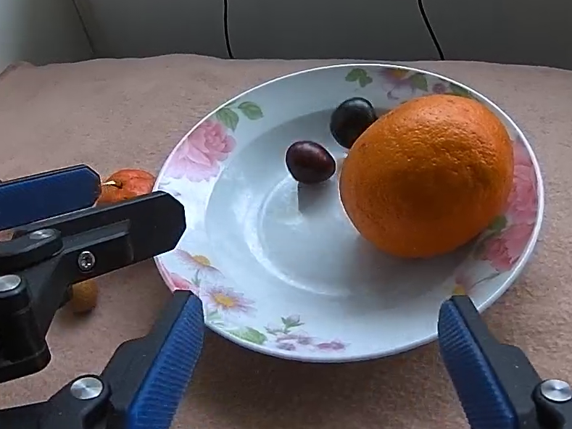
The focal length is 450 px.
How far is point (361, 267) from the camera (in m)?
0.194
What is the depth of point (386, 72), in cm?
25.5
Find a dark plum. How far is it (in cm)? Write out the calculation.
Position in the image: (351, 116)
Opposite edges: (334, 138), (367, 101)
Apparent size = √((367 − 334)² + (138 − 101)²) = 50 px
Physical size ≈ 2.6 cm
Distance = focal length × physical size / apparent size = 450 × 2.6 / 50 = 23.4 cm
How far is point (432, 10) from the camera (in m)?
0.413
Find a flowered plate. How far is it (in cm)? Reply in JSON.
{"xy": [287, 280], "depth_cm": 19.3}
